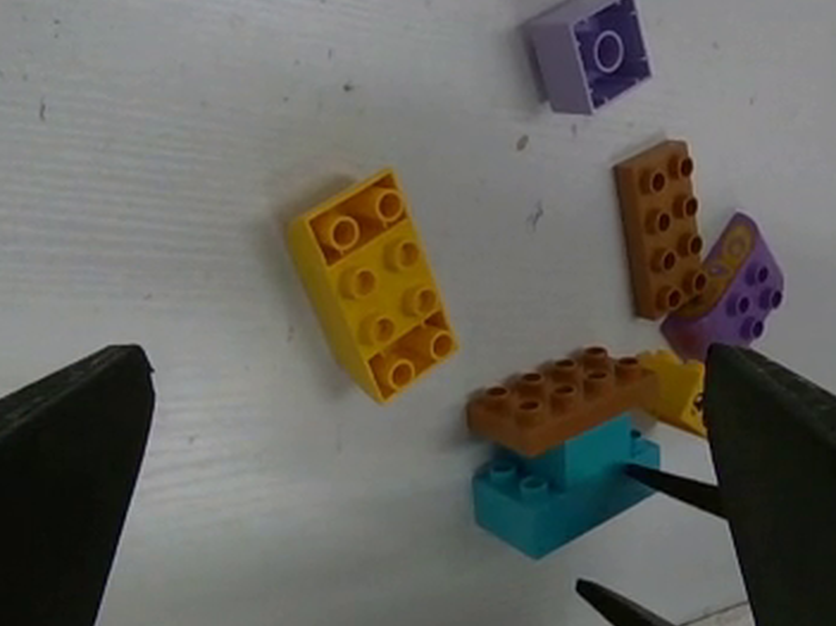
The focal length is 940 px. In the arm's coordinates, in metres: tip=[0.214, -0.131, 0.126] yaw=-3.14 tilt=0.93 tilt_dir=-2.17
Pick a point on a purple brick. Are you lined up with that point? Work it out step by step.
Purple brick: at (589, 51)
Where the gripper would land if it went straight down: (155, 265)
Gap right in the picture ≈ 0.137 m
Gap up in the picture ≈ 0.058 m
Picture right, in the arm's axes = (cos(yaw), sin(yaw)) = (cos(-3.14), sin(-3.14)) = (-1.000, -0.002)
Picture up, in the arm's axes = (-sin(yaw), cos(yaw)) = (0.002, -1.000)
Move = gap right * picture right + gap up * picture up = 0.137 * (-1.000, -0.002) + 0.058 * (0.002, -1.000) = (-0.137, -0.058) m
New position = tip + move = (0.214, -0.131) + (-0.137, -0.058) = (0.077, -0.189) m
Length of the move = sqrt((-0.137)^2 + (-0.058)^2) = 0.149 m
Lined up (within 0.02 m)? 0.149 >= 0.02, so no
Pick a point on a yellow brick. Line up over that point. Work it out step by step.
Yellow brick: at (377, 282)
Where the gripper would land if it went straight down: (155, 265)
Gap right in the picture ≈ 0.055 m
Gap up in the picture ≈ -0.008 m
Picture right, in the arm's axes = (cos(yaw), sin(yaw)) = (cos(-3.14), sin(-3.14)) = (-1.000, -0.002)
Picture up, in the arm's axes = (-sin(yaw), cos(yaw)) = (0.002, -1.000)
Move = gap right * picture right + gap up * picture up = 0.055 * (-1.000, -0.002) + (-0.008) * (0.002, -1.000) = (-0.055, 0.008) m
New position = tip + move = (0.214, -0.131) + (-0.055, 0.008) = (0.159, -0.123) m
Length of the move = sqrt((-0.055)^2 + 0.008^2) = 0.056 m
Already lined up (within 0.02 m)? 0.056 >= 0.02, so no
